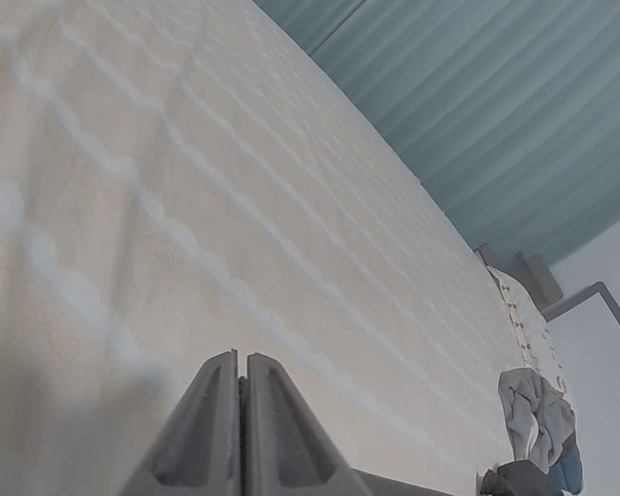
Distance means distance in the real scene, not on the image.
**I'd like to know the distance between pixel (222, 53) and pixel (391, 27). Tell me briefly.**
About 110.0cm.

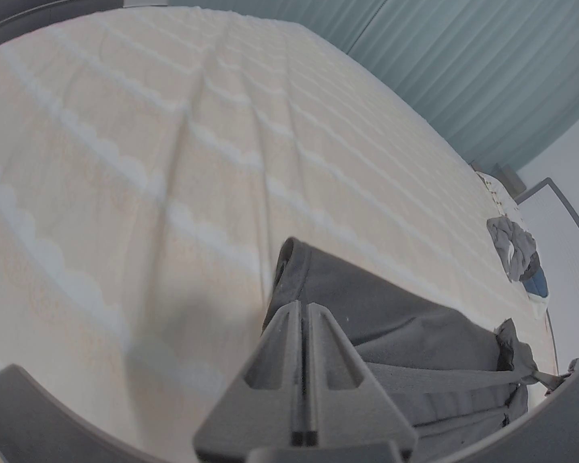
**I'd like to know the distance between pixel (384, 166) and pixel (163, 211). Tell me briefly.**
About 31.4cm.

